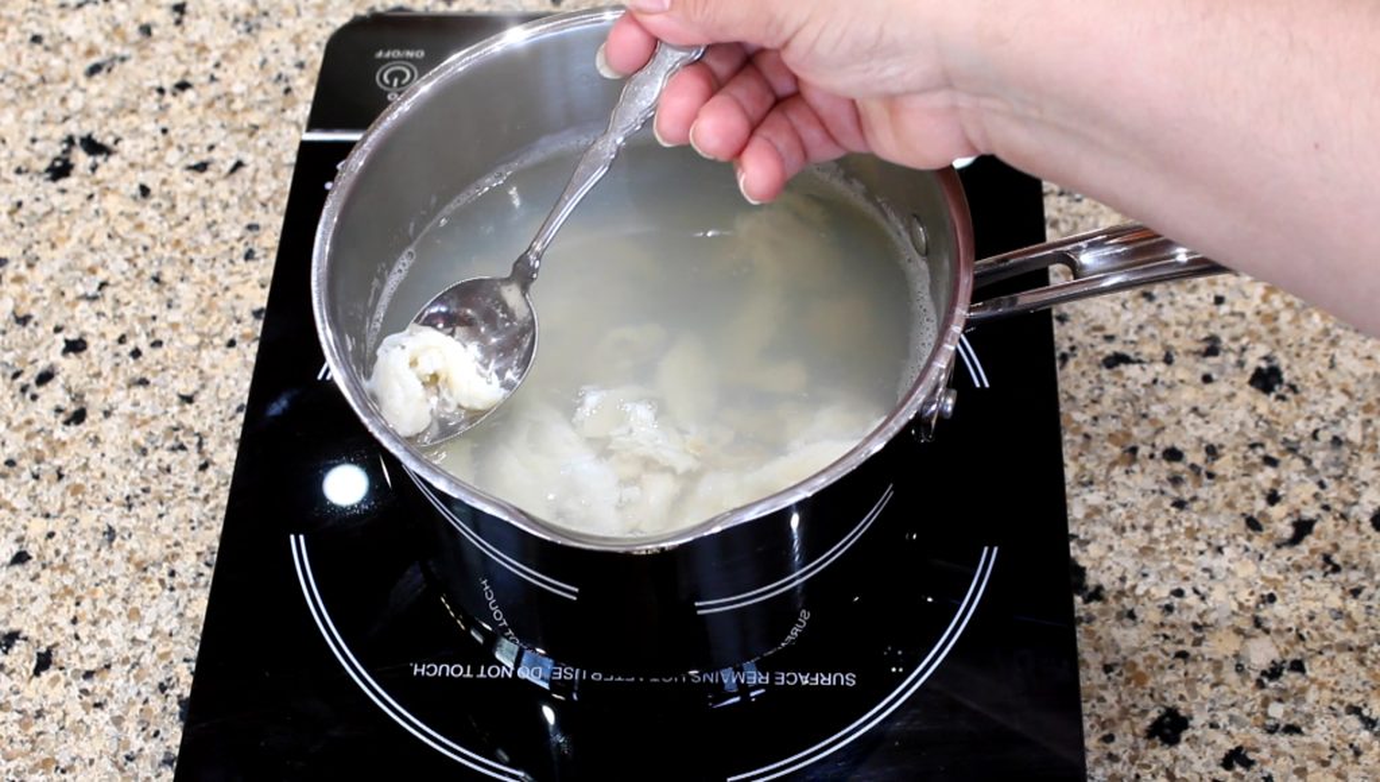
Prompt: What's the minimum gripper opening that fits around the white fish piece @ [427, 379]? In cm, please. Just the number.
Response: 3.6

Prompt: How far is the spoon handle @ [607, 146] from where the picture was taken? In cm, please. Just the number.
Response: 57.4

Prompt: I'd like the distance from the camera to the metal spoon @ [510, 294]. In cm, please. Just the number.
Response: 58.1

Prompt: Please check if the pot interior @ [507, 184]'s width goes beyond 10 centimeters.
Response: yes

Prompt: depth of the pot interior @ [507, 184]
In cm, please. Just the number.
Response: 62.3

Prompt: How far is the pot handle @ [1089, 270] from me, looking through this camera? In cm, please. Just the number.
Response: 51.4

